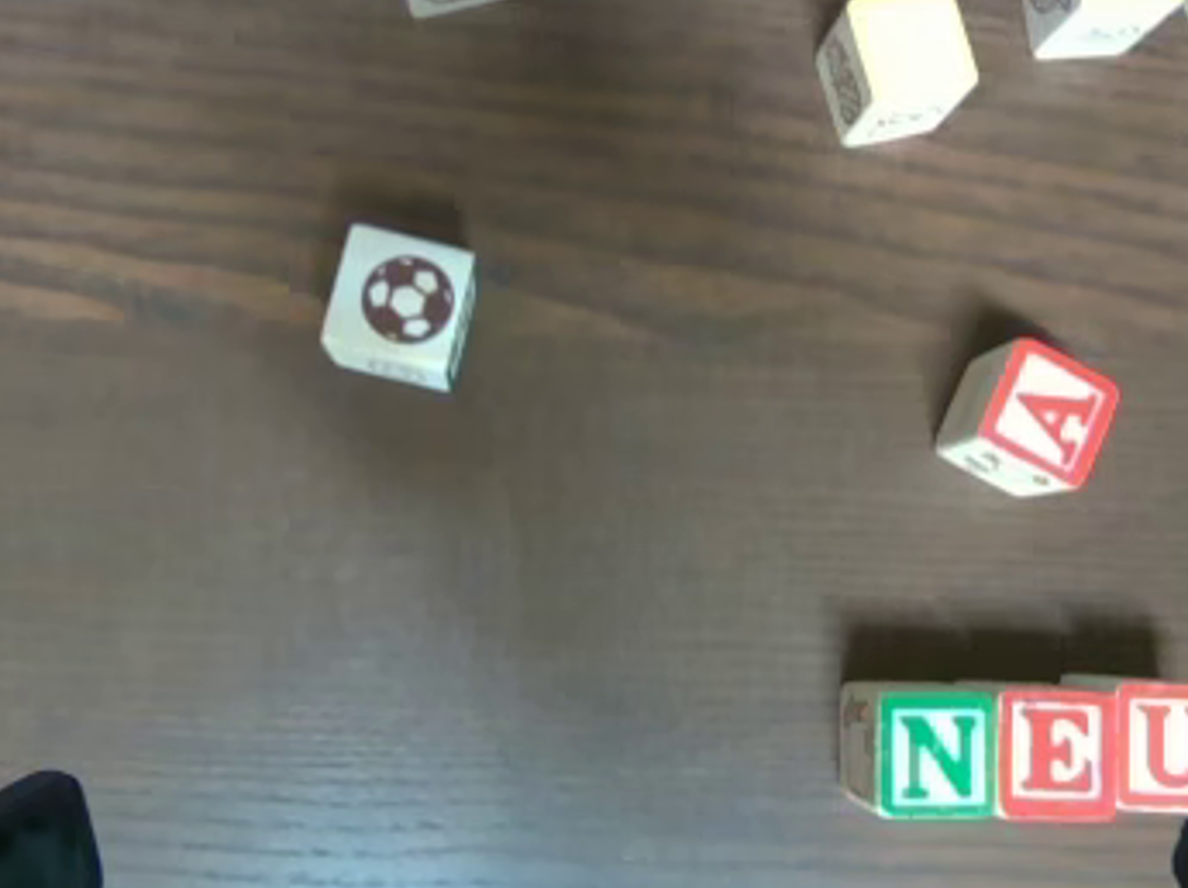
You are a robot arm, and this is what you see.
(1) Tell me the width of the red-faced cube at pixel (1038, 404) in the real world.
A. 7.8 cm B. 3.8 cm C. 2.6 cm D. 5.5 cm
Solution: B
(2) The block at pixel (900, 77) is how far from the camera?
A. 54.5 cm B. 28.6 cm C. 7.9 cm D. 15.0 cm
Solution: B
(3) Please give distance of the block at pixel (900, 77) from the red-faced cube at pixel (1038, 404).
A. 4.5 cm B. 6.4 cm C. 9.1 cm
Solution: C
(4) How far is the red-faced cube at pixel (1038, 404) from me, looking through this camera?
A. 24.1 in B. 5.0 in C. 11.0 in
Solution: C
